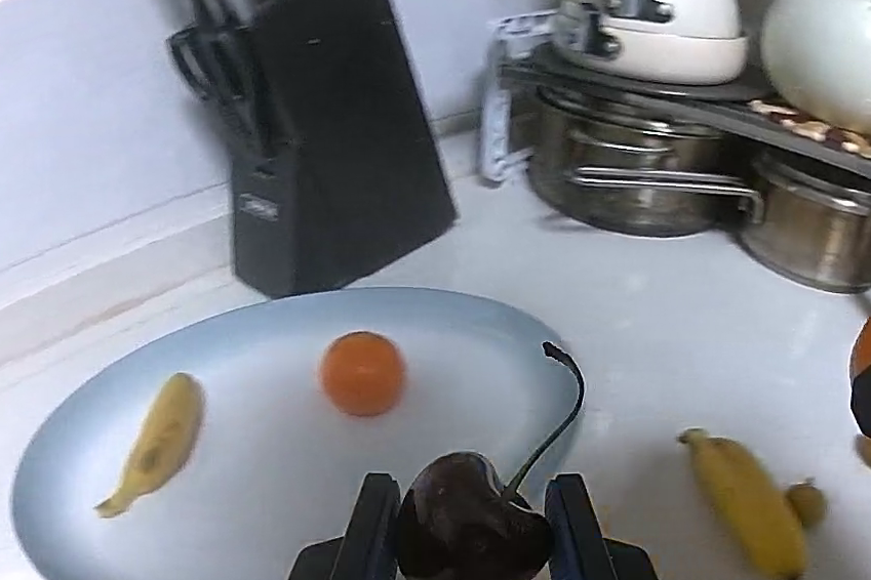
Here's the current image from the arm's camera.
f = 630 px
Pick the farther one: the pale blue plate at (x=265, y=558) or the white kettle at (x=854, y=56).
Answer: The white kettle is more distant.
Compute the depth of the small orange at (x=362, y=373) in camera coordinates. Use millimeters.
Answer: About 322 mm.
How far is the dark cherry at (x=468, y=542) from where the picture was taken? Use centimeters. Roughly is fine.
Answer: 11 cm from the camera.
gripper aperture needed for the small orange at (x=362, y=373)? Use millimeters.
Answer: Around 47 mm, I'd say.
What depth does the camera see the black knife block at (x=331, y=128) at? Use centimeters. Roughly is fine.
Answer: Estimated at 38 cm.
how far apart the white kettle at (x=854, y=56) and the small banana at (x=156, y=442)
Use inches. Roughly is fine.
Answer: Looks like 20 in.
